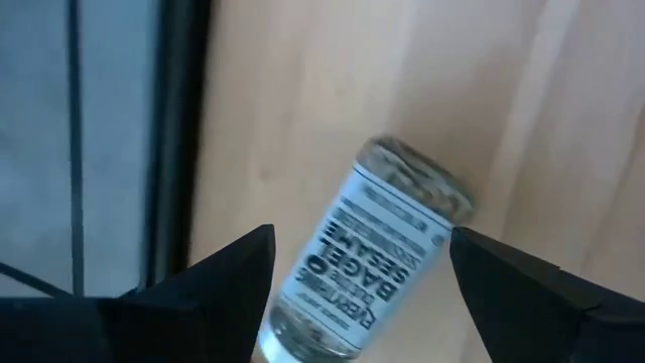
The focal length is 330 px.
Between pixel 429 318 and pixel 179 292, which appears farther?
pixel 429 318

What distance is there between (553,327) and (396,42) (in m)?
0.119

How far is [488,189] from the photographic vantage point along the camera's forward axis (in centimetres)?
14.0

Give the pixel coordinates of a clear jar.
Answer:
(378,253)

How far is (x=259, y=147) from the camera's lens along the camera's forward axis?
17.0 cm

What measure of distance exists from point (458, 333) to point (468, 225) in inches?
2.14

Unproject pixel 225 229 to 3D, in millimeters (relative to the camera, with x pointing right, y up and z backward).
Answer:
(-57, -25, -186)

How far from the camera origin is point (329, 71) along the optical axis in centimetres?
15.1

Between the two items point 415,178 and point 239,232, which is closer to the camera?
point 415,178

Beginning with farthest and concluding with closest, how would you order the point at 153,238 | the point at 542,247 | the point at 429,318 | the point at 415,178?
the point at 153,238
the point at 429,318
the point at 542,247
the point at 415,178

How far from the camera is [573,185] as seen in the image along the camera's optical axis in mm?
130

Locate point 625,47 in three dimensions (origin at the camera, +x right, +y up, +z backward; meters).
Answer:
(0.109, 0.050, -0.117)

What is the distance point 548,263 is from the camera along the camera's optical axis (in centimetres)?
7.7

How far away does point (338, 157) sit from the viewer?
0.158m

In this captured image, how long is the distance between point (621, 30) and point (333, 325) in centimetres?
15.2

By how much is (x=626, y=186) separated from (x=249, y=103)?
0.166 m

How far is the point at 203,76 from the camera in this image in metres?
0.169

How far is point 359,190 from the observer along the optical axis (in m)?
0.116
